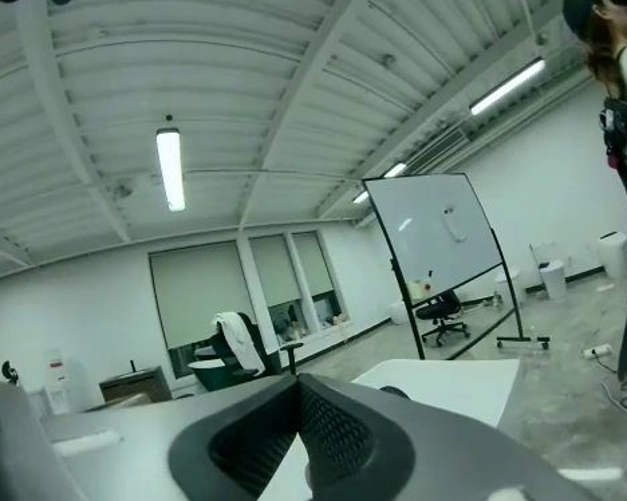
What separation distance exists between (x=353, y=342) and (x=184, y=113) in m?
4.493

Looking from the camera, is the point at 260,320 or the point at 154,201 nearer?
the point at 154,201

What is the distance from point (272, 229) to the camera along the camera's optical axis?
4210 millimetres

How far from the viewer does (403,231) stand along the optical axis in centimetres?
133.5

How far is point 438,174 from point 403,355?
7.636ft

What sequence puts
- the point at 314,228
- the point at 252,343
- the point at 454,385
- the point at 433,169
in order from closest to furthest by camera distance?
1. the point at 454,385
2. the point at 252,343
3. the point at 433,169
4. the point at 314,228

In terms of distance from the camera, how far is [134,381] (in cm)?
167.7

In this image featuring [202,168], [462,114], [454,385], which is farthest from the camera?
[462,114]

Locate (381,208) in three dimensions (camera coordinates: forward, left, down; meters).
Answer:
(1.359, -0.457, -0.290)

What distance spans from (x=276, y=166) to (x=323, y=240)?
223.5cm

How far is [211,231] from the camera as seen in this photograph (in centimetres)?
356.1

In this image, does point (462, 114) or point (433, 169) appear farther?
point (433, 169)

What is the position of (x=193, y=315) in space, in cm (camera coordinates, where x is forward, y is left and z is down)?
(296.7, 201.4, 105.6)

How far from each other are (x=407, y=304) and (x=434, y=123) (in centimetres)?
304.0

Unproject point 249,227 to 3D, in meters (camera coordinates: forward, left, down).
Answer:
(3.974, 1.266, -0.486)

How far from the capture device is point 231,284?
3471mm

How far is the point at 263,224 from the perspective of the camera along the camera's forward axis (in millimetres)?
3872

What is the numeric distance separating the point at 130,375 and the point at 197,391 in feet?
3.778

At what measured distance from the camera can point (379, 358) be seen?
2.723 metres

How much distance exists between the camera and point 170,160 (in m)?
1.562

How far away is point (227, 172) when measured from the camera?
7.240ft

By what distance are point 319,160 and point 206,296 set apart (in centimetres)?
287.7
